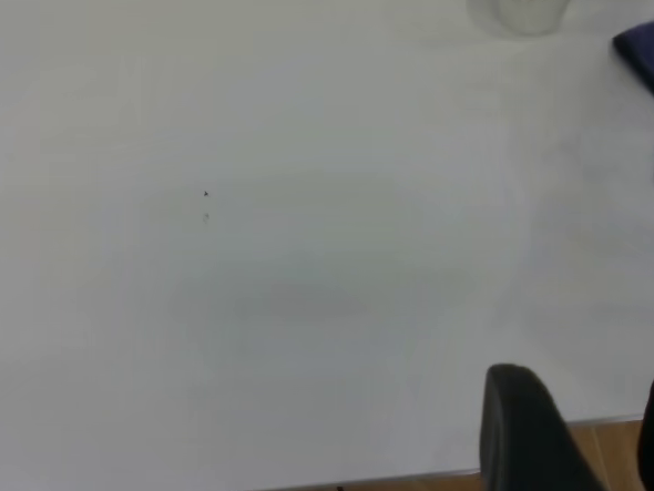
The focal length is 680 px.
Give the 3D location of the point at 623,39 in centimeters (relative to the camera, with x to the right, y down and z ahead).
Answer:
(26.1, -18.2, 60.7)

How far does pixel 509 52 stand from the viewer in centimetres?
61.4

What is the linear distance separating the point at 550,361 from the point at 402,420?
11.4 cm

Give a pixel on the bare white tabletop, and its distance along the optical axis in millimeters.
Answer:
(303, 263), 527 millimeters

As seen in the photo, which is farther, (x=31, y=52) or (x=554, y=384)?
(x=31, y=52)

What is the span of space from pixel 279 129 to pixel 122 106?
0.141 meters

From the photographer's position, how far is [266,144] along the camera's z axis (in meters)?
0.578

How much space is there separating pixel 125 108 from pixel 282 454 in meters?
0.331

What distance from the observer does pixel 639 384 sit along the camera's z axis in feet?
1.554

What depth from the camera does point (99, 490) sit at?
1.496ft

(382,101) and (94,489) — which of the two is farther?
(382,101)

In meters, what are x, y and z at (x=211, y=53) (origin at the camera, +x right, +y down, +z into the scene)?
(-0.105, -0.175, 0.625)

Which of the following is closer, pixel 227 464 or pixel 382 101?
pixel 227 464

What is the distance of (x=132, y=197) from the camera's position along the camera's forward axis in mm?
559

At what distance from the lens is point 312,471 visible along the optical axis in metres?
0.457

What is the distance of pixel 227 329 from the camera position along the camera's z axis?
50.4cm

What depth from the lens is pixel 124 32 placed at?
64.0cm

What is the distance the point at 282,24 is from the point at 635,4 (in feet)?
1.069
